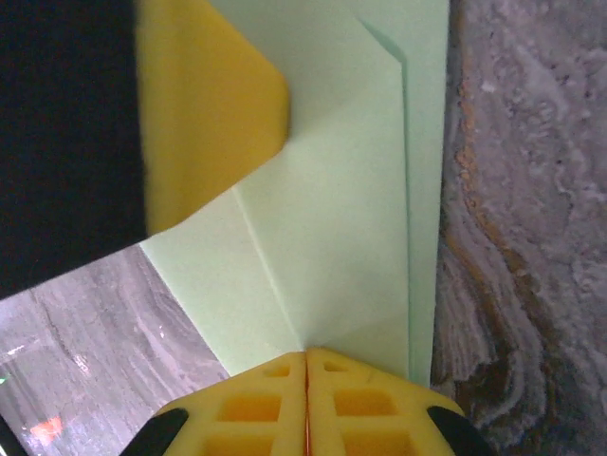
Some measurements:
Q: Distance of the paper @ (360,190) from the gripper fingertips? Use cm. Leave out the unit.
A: 4.9
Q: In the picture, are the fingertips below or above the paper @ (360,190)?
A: below
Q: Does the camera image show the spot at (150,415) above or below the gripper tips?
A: below
